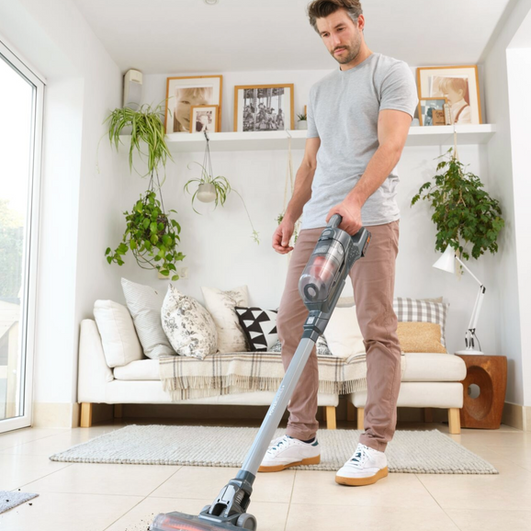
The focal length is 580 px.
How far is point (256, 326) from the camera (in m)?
3.494
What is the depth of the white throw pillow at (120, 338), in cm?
315.6
